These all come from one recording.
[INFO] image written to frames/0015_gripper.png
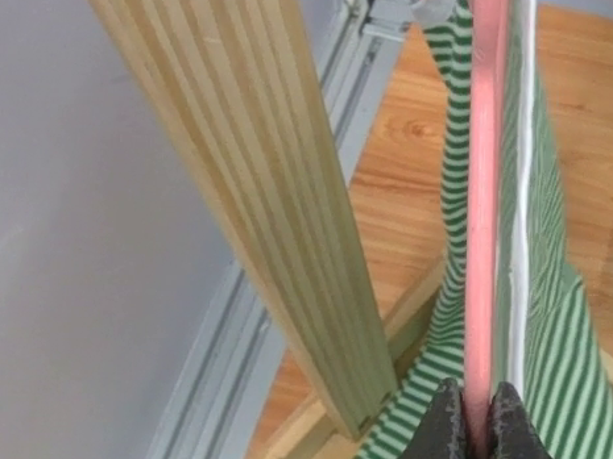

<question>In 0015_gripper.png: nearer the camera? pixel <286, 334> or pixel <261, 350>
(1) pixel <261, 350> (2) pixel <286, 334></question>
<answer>(2) pixel <286, 334></answer>
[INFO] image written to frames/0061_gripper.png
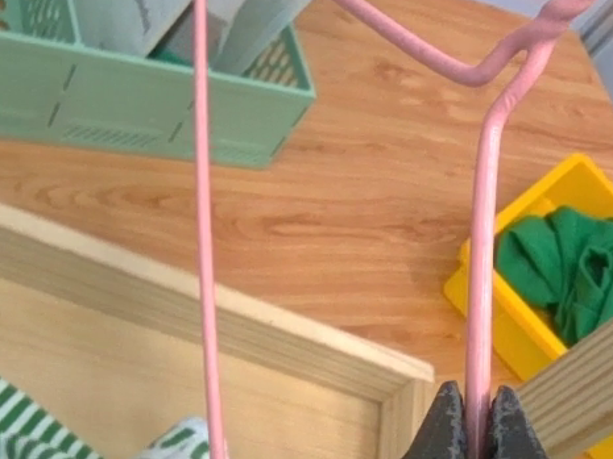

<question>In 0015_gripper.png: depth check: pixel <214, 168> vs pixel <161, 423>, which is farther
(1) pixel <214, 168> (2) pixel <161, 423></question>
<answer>(2) pixel <161, 423></answer>
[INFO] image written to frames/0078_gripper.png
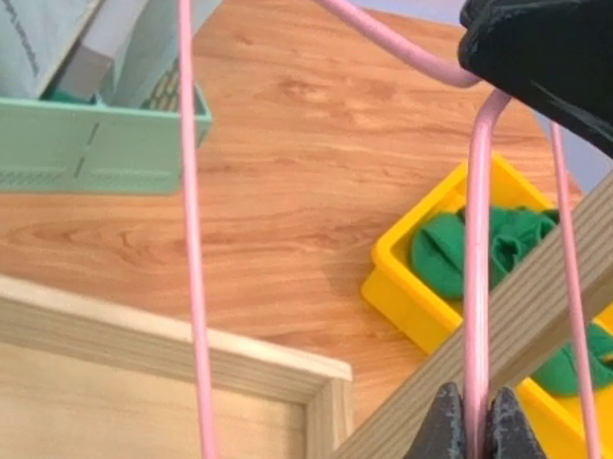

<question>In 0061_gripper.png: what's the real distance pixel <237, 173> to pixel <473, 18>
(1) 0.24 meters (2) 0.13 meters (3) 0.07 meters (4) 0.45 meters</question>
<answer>(4) 0.45 meters</answer>
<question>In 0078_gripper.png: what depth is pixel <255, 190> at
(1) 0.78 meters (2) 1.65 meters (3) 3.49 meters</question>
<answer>(1) 0.78 meters</answer>
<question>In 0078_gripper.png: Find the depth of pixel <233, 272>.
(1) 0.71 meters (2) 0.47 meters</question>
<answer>(1) 0.71 meters</answer>
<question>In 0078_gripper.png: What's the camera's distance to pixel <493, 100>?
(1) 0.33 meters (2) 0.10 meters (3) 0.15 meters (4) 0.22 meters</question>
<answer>(3) 0.15 meters</answer>
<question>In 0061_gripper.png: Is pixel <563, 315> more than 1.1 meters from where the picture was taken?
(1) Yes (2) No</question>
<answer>(2) No</answer>
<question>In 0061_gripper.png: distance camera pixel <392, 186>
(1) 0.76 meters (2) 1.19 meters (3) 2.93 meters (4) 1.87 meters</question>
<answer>(1) 0.76 meters</answer>
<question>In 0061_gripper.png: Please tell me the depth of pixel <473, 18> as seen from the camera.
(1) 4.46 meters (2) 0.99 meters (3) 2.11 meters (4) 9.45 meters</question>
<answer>(2) 0.99 meters</answer>
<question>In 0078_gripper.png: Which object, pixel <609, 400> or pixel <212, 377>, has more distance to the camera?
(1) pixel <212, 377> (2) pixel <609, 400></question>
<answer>(2) pixel <609, 400></answer>
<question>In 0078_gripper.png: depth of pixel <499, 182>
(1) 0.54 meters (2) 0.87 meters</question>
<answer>(2) 0.87 meters</answer>
